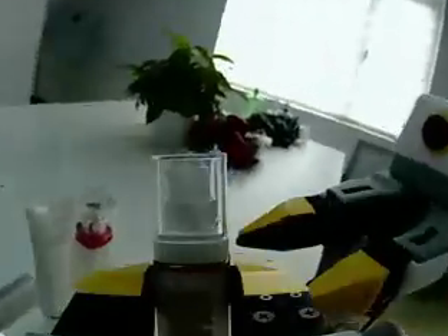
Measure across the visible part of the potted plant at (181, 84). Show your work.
Actual size ≈ 25.3 cm
Opposite edges: (161, 59), (208, 117)
Size in pixels = √((208 - 161)² + (117 - 59)²) = 75 px
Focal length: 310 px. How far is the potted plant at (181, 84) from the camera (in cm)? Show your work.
Distance from the camera = focal length · actual size / size in pixels = 310 · 25.3 / 75 = 104.6 cm
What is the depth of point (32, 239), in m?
0.241
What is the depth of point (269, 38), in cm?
223.0
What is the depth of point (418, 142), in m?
0.159
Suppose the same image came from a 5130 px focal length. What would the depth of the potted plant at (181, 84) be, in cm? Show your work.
Distance from the camera = focal length · actual size / size in pixels = 5130 · 25.3 / 75 = 1730.5 cm
